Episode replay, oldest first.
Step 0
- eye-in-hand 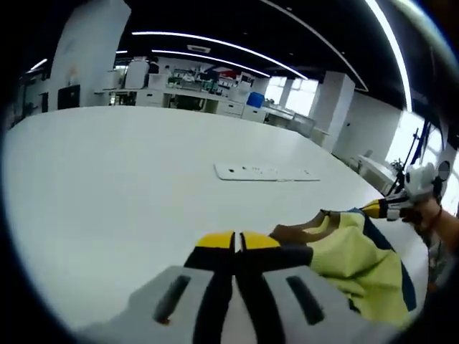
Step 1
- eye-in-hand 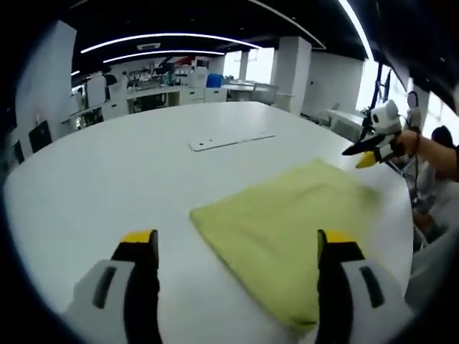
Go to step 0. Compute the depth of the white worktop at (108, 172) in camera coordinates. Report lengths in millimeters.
190
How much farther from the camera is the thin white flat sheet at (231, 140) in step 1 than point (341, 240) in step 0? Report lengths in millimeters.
300
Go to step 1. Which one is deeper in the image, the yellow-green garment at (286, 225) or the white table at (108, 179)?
white table
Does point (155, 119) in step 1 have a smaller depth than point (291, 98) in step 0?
Yes.
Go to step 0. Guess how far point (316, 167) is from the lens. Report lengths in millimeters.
480
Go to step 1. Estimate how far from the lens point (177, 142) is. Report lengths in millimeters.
409
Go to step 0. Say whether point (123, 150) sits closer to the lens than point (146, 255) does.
No.
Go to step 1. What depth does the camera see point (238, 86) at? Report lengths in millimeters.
2979
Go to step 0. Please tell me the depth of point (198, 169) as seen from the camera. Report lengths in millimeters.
279
